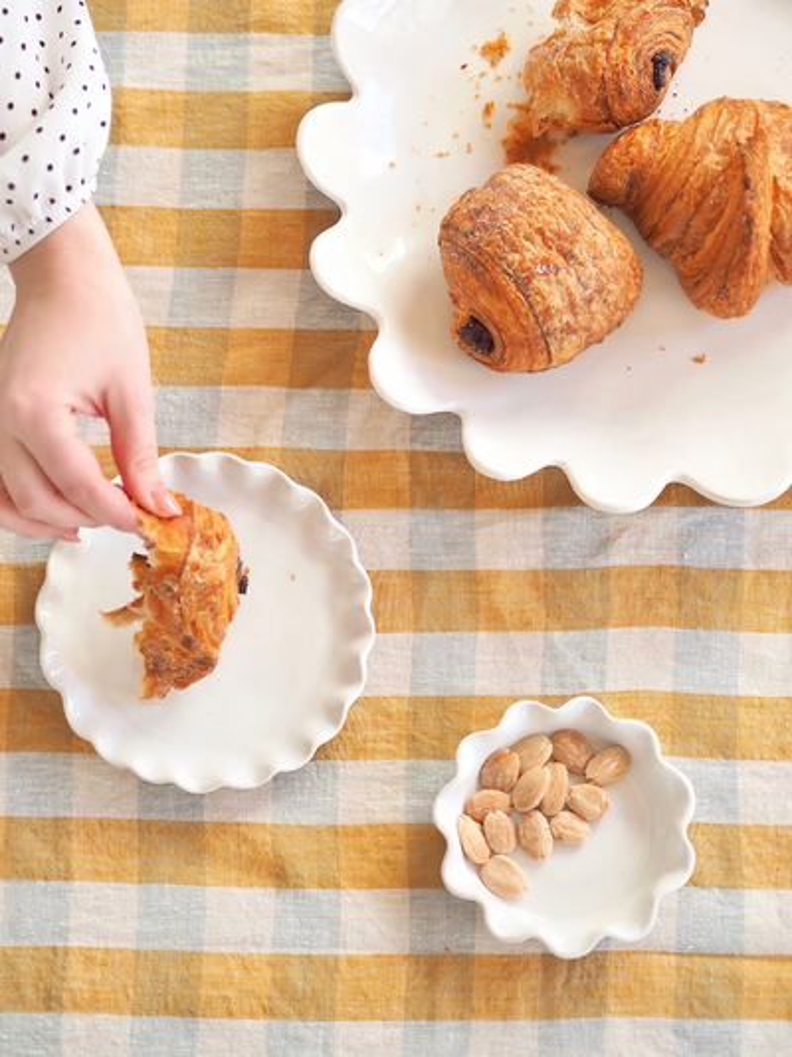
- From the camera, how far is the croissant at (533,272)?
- 30.3 in
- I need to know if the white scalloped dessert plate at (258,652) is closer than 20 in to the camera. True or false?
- False
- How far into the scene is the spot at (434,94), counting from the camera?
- 32.8 in
